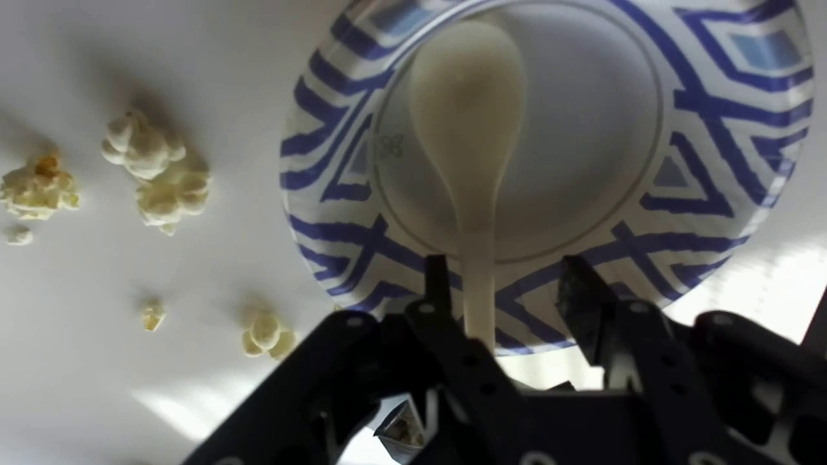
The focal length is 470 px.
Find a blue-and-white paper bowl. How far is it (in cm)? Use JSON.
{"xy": [704, 206], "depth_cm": 15.7}
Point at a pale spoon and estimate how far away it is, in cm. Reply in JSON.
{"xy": [468, 97], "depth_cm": 14.5}
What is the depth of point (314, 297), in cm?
20.6
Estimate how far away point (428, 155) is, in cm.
15.8
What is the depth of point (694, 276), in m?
0.164
